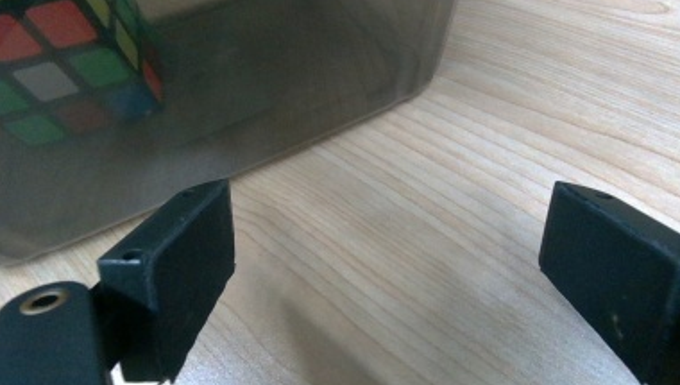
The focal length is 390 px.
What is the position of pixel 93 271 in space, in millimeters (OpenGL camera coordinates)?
(-83, -27, -132)

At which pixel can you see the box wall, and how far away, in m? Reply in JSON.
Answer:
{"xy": [292, 68], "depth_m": 0.119}

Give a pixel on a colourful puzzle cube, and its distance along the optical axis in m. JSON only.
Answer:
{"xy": [54, 51], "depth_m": 0.084}

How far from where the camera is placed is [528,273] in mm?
121

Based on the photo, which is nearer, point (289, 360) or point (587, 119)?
point (289, 360)

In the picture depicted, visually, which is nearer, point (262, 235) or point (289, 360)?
point (289, 360)

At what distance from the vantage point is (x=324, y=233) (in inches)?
5.23

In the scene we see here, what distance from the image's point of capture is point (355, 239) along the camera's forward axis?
131mm

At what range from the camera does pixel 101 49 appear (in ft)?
0.291

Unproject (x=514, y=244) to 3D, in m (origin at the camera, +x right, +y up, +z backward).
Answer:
(0.057, -0.017, -0.126)

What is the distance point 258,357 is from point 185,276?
53 millimetres

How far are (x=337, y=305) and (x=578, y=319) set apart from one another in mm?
71

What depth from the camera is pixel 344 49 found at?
4.82 inches

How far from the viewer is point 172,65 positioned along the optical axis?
10.0 centimetres

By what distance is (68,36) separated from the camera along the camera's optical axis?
0.083 metres

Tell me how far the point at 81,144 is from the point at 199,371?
71mm

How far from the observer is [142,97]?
0.104 meters

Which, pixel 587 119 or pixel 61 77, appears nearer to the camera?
pixel 61 77

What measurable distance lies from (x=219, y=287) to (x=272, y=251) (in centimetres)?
4.6
